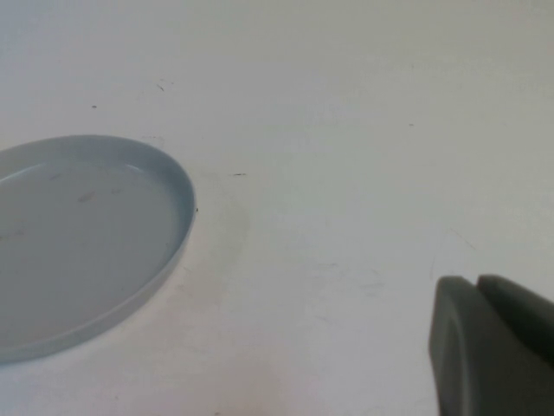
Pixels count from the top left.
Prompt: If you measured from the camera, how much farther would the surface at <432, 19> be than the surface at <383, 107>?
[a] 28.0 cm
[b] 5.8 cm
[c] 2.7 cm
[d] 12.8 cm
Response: [d]

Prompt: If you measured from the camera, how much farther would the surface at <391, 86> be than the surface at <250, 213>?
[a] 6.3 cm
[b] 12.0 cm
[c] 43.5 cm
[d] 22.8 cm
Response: [b]

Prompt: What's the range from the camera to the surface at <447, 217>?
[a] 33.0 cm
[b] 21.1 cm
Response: [a]

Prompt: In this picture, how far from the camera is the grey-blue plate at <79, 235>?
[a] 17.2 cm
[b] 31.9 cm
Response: [b]

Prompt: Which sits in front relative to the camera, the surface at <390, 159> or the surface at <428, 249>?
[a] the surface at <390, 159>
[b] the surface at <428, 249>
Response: [b]

